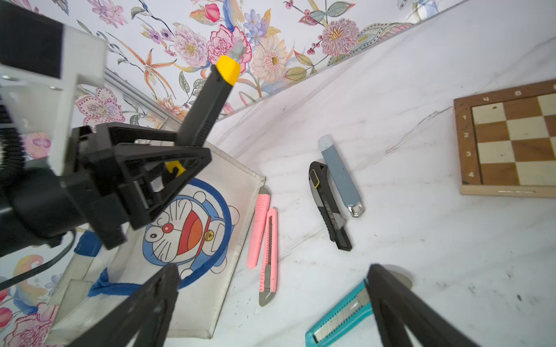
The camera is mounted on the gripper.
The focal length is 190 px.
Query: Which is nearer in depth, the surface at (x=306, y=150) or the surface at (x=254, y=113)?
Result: That's the surface at (x=306, y=150).
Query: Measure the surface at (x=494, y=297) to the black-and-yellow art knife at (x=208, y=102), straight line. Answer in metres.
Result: About 0.339 meters.
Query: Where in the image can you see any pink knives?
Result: (x=269, y=240)
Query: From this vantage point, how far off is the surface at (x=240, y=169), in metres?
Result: Roughly 0.435 meters from the viewpoint.
